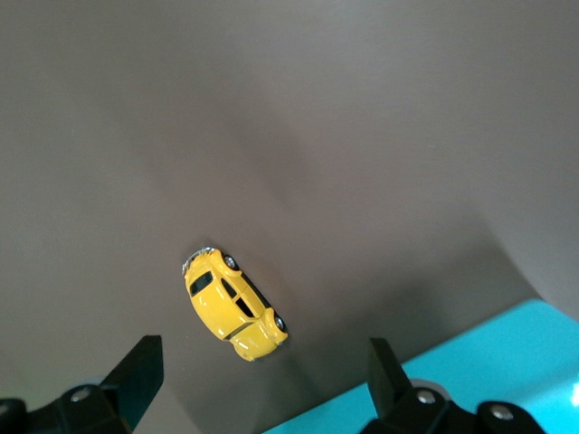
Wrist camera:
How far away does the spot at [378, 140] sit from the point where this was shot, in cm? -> Looks like 25.8 cm.
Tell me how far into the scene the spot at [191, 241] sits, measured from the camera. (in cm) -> I'd say 30.2 cm.
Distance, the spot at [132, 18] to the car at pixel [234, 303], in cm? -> About 24.0 cm, straight-line.
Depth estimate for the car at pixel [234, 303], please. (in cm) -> That's 27.4 cm.
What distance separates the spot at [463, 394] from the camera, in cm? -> The spot at [463, 394] sits about 21.8 cm away.
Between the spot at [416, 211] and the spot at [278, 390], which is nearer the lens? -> Looks like the spot at [416, 211].
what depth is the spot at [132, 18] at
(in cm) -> Looks like 27.6 cm.
